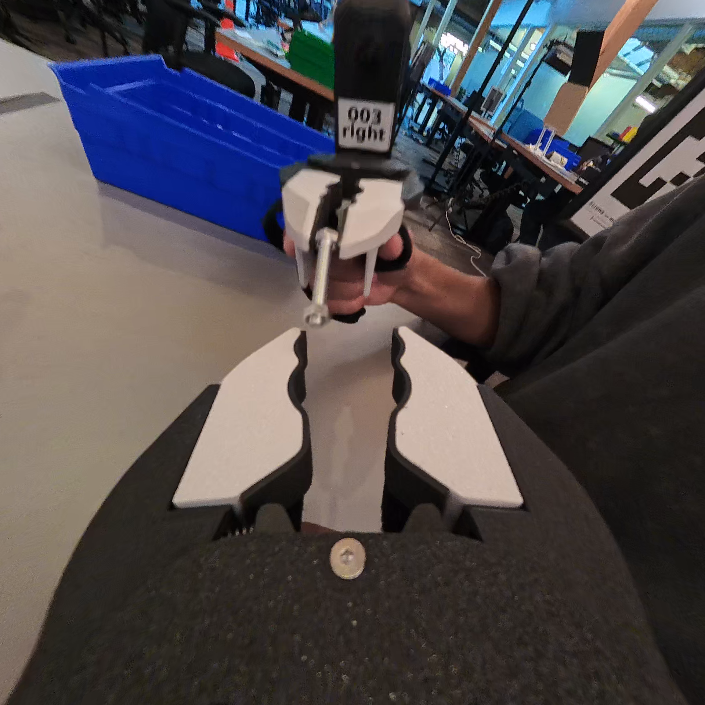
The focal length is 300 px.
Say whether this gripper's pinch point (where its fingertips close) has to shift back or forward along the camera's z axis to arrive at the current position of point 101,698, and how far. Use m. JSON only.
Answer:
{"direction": "back", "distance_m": 0.107}

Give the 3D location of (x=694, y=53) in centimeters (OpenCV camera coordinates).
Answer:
(389.2, -340.7, 336.6)

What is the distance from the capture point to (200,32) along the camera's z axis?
3.91 metres

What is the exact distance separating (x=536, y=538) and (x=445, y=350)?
0.41 meters

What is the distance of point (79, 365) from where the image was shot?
0.22 meters

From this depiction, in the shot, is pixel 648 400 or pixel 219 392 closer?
pixel 219 392

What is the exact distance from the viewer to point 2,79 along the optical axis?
41.6cm

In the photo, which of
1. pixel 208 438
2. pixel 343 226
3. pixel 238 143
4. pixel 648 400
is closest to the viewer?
pixel 208 438

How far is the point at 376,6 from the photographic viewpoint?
166mm

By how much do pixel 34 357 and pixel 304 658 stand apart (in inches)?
11.04

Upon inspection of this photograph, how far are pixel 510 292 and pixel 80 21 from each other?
433.6 centimetres

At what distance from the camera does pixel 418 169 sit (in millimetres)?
3992

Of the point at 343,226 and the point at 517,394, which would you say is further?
the point at 517,394

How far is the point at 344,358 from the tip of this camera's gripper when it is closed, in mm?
182

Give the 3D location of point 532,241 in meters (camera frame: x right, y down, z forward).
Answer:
(1.504, -0.926, 2.474)

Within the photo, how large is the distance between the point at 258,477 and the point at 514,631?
51 millimetres

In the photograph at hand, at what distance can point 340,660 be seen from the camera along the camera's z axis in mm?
39

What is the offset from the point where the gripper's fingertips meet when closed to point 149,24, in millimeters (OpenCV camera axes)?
(-985, -1582, 1291)

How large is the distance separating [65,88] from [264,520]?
45.0cm

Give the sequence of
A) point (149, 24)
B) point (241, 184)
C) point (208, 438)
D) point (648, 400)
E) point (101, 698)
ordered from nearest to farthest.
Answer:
point (101, 698) → point (208, 438) → point (648, 400) → point (241, 184) → point (149, 24)

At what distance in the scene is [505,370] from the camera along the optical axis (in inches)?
16.65

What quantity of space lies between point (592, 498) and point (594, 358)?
5.10 inches

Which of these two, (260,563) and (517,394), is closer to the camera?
(260,563)

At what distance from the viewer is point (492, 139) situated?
7.957ft

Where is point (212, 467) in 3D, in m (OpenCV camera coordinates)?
(-0.032, 0.026, 0.068)

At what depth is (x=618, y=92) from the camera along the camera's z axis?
3.76 m

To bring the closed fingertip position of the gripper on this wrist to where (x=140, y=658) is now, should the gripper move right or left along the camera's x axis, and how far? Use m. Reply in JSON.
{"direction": "left", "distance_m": 0.027}
